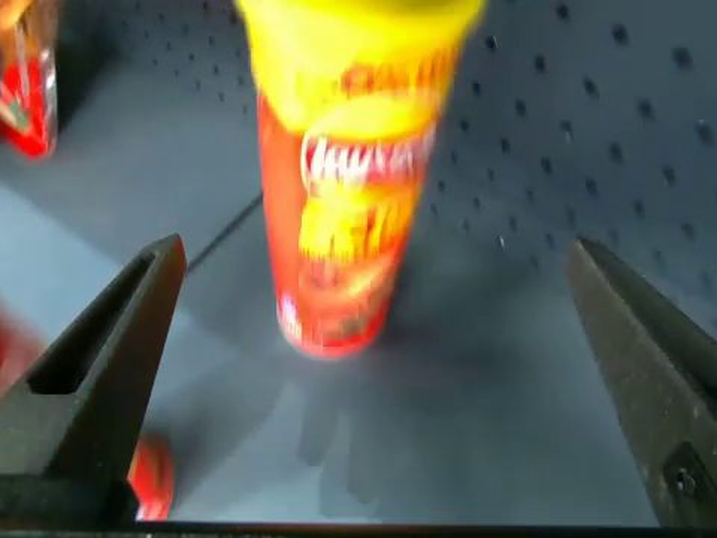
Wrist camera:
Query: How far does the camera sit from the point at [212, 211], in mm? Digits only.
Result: 348
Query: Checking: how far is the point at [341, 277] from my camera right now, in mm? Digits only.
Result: 214
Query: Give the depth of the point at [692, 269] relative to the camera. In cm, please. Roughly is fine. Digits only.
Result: 27
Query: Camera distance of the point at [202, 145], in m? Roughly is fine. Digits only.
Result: 0.39
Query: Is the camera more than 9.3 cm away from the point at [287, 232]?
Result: Yes
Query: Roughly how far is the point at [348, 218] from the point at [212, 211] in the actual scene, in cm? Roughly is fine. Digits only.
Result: 20
